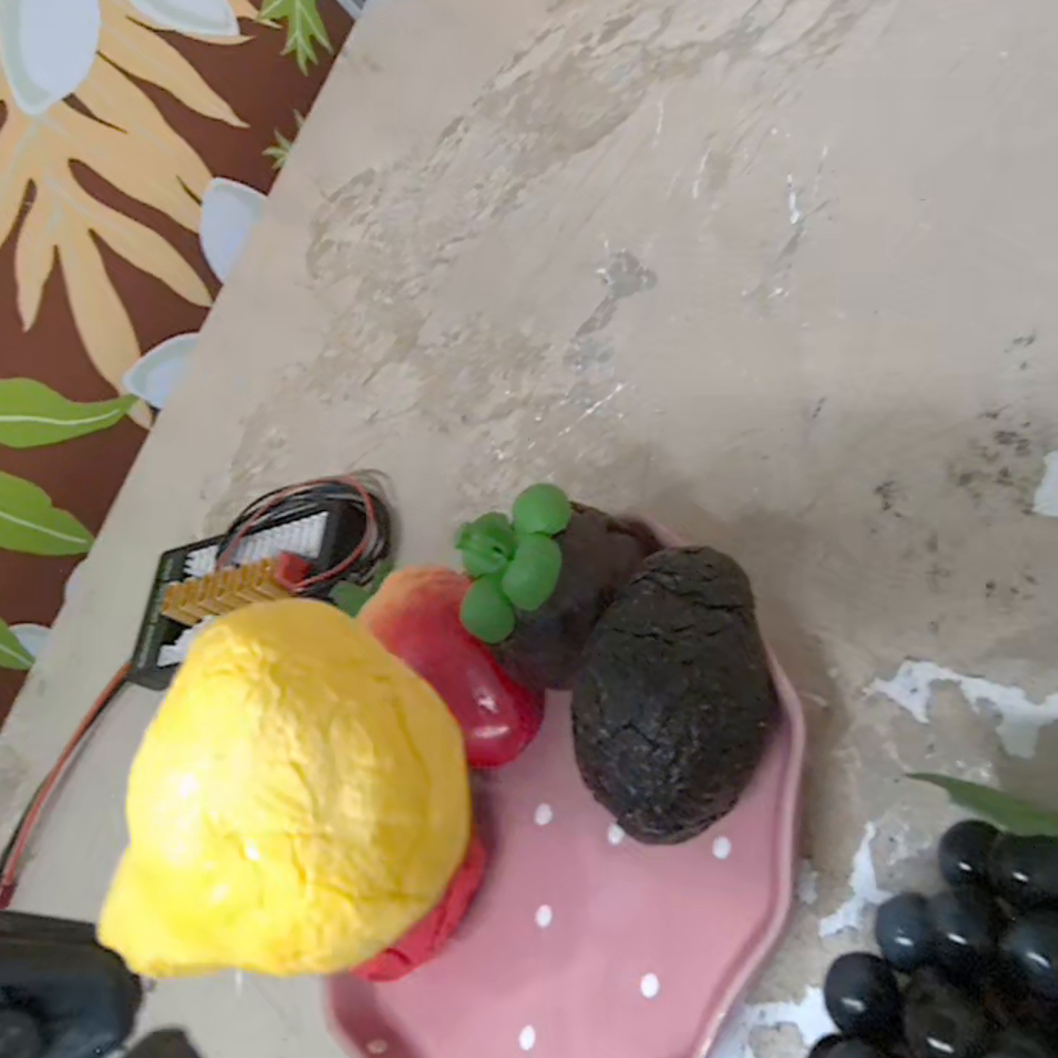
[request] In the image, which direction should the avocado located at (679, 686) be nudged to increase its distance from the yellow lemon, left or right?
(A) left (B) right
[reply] (B) right
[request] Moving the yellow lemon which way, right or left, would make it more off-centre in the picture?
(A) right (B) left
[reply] (B) left
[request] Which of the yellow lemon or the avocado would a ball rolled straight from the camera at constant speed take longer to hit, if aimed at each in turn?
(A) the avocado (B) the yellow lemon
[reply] (A) the avocado
